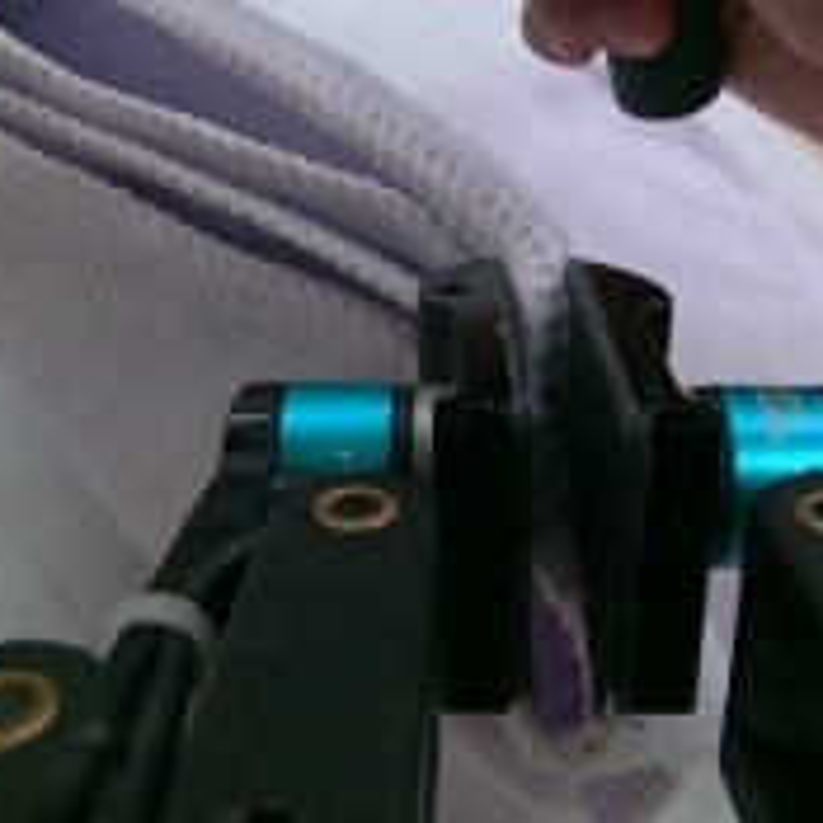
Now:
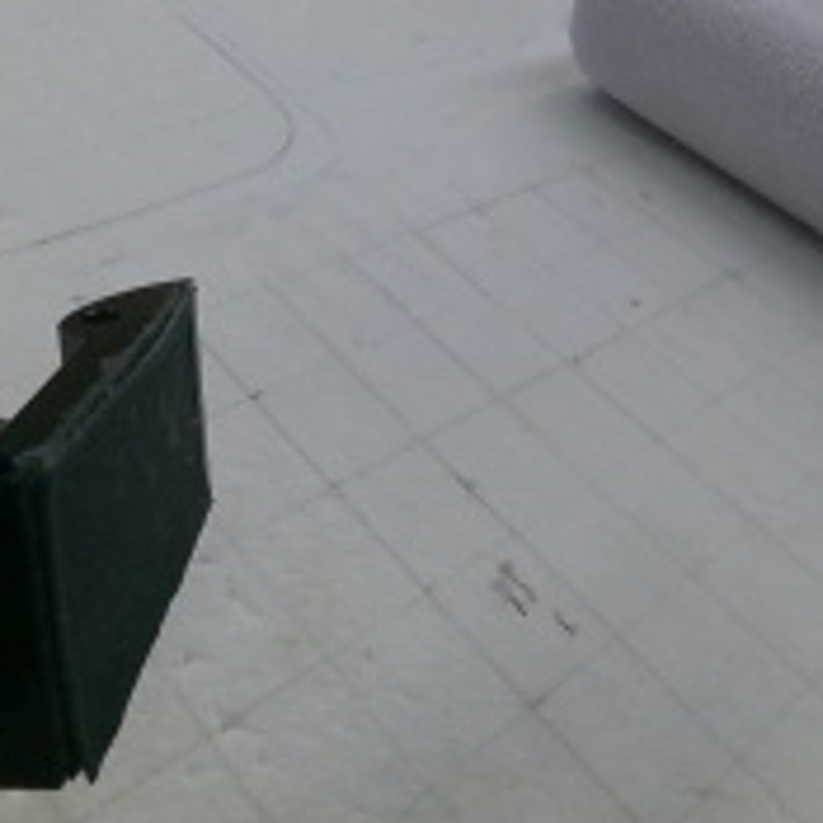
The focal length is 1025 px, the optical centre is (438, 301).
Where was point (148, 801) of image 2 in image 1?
out of view
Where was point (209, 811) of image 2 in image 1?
out of view
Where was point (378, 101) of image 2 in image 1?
hidden
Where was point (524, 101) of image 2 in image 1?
hidden
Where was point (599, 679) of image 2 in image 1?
hidden
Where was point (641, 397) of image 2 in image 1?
hidden
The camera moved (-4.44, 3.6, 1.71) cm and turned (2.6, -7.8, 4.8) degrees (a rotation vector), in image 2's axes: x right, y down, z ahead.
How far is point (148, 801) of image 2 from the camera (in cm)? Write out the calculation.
Match in image 1: out of view, so can't triangulate
Estimated depth ≈ 12.6 cm
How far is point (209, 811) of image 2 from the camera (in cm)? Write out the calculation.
Match in image 1: out of view, so can't triangulate
Estimated depth ≈ 12.7 cm
